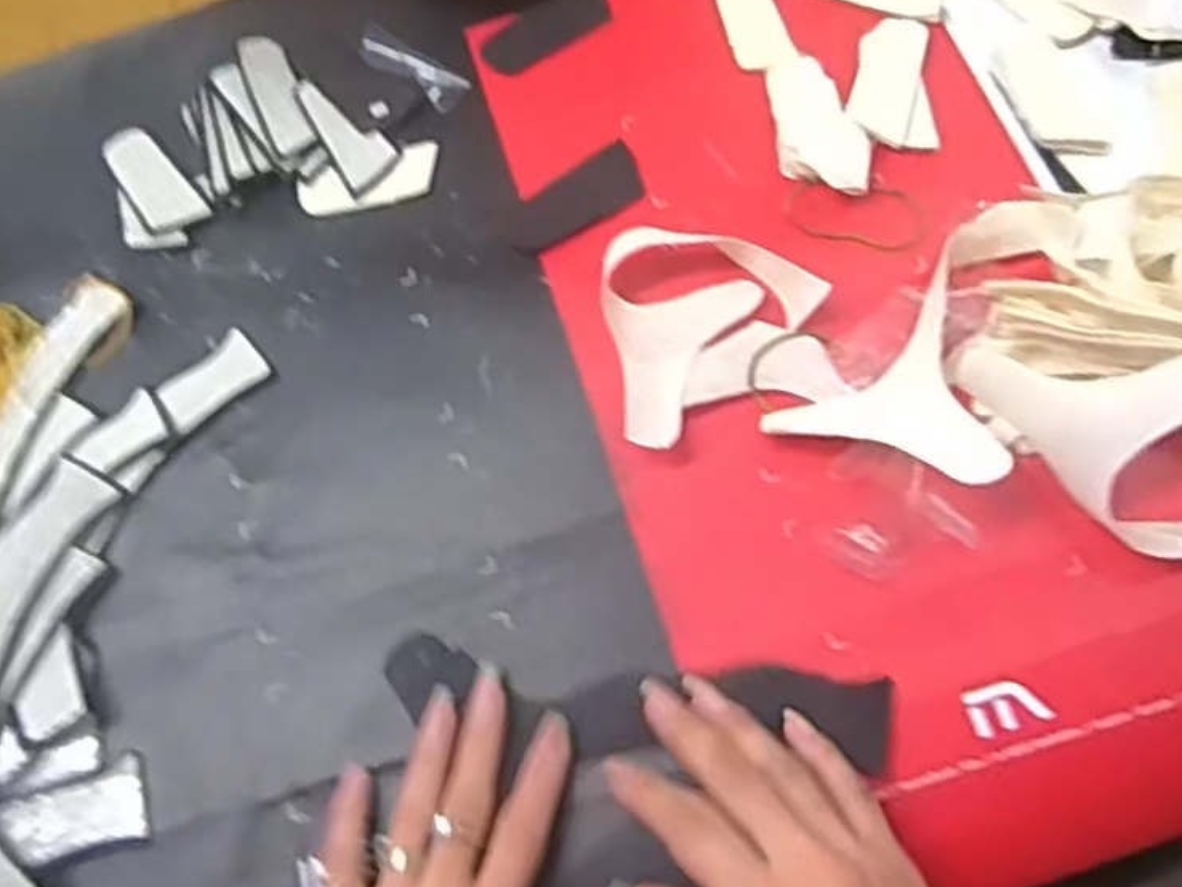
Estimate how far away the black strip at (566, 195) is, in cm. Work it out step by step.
Edges: (505, 243), (636, 161)
True size ≈ 7.4 cm
Size in the image = √((636 - 505)² + (243 - 161)²) = 155 px
Focal length ≈ 1020 px
Distance = focal length × true size / size in the image = 1020 × 7.4 / 155 = 48.7 cm
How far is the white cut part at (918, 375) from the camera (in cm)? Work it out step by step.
Edges: (1030, 199), (963, 484)
True size ≈ 12.1 cm
Size in the image = √((1030 - 963)² + (484 - 199)²) = 293 px
Distance = focal length × true size / size in the image = 1020 × 12.1 / 293 = 42.1 cm
